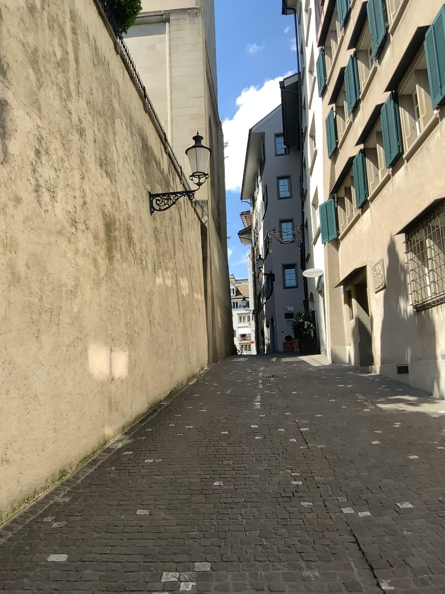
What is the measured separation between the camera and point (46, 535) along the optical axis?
3367 millimetres

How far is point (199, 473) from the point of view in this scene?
465 cm

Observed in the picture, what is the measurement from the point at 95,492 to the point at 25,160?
2.90 m

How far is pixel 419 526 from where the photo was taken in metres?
3.36

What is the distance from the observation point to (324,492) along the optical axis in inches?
162

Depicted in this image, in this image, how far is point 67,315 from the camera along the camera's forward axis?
16.0ft

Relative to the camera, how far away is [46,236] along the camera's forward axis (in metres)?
4.59

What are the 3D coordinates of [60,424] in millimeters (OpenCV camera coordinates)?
(-1494, 1183, 4535)

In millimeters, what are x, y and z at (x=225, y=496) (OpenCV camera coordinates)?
(12, 1653, 4074)

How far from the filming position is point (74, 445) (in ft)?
15.8

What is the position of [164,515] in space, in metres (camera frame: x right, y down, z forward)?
(-0.44, 1.64, 3.70)

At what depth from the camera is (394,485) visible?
4168 mm

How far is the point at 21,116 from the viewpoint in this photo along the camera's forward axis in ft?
13.9

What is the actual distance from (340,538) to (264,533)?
1.67 ft

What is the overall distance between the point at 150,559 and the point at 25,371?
1828 millimetres
